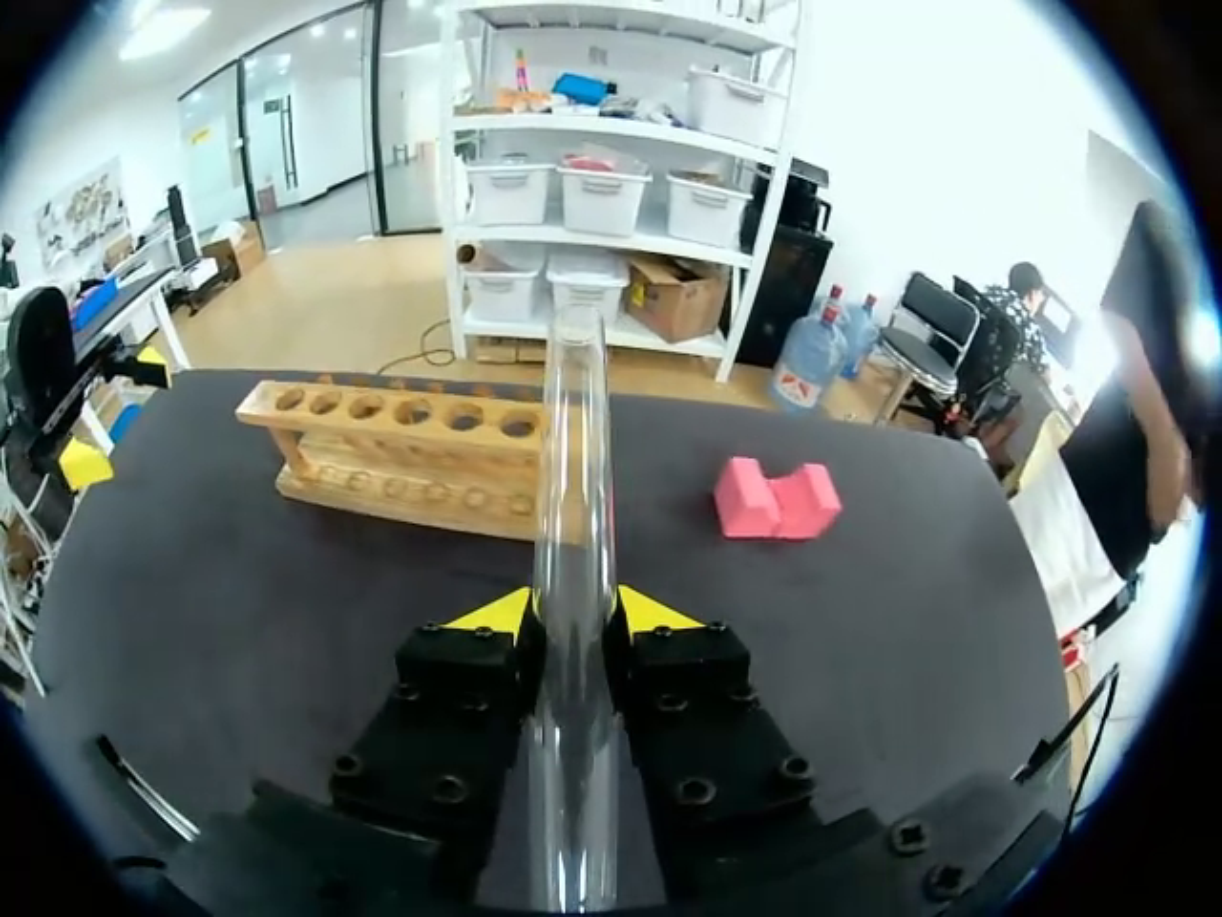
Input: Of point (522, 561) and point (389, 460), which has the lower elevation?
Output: Point (522, 561) is lower.
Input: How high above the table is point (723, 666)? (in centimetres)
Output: It's 14.9 centimetres up.
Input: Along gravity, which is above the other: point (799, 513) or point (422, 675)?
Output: It's point (422, 675).
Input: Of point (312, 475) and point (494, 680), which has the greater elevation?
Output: Point (494, 680) is higher.
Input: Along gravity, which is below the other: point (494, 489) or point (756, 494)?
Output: It's point (494, 489).
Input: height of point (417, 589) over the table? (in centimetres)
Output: It's 0.0 centimetres up.
